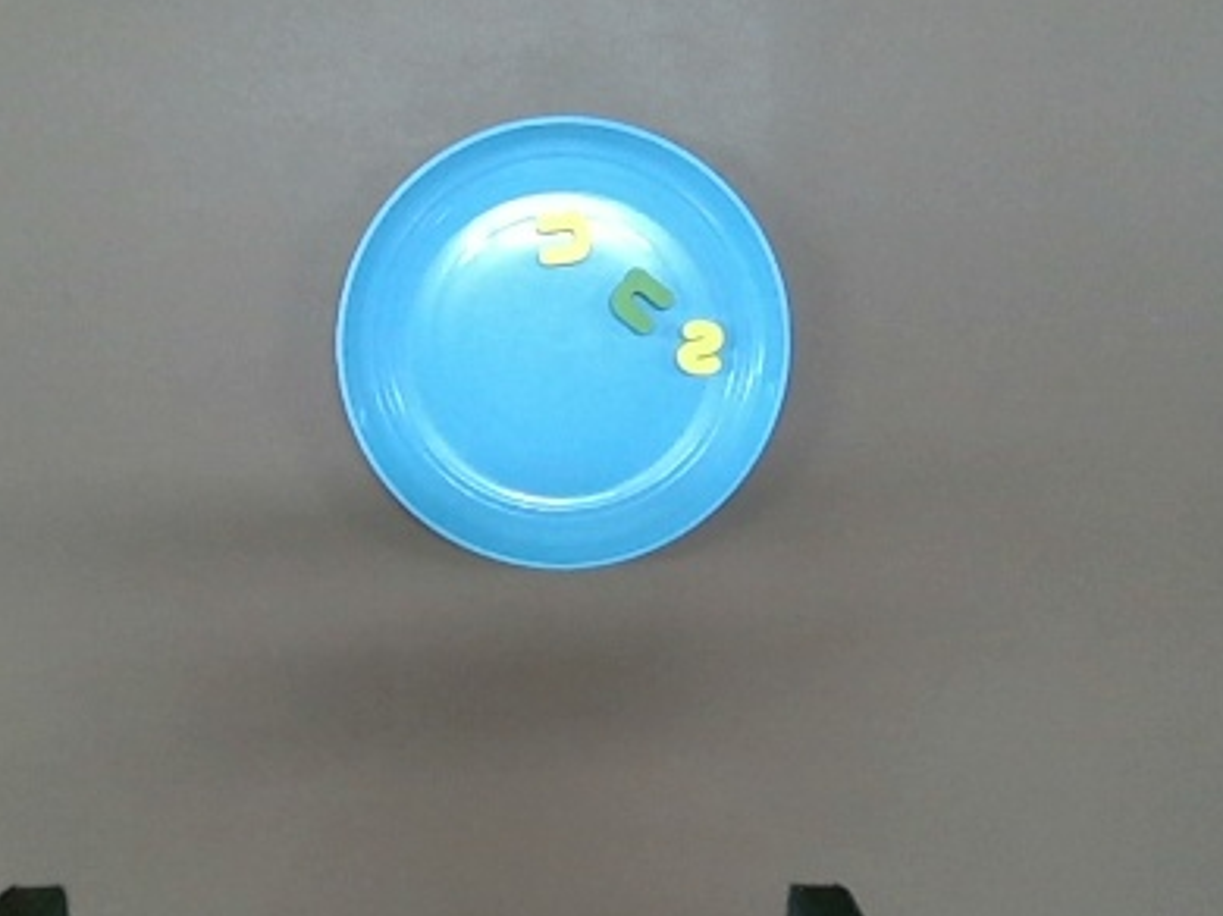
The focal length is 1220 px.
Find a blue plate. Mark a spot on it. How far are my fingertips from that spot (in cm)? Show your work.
Where the fingertips would meet: at (432, 912), depth ≈ 16.4 cm
Blue plate: at (493, 415), depth ≈ 54.9 cm
Ahead = object depth - fingertip depth = 54.9 - 16.4 = 38.5 cm
Right of the fingertips ≈ 0.4 cm
Down from the fingertips ≈ -7.9 cm
Distance = √(ahead² + right² + down²) = √(38.5² + 0.4² + (-7.9)²) = 39.3 cm
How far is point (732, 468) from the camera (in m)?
0.543
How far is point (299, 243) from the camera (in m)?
0.545
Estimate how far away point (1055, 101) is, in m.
0.539
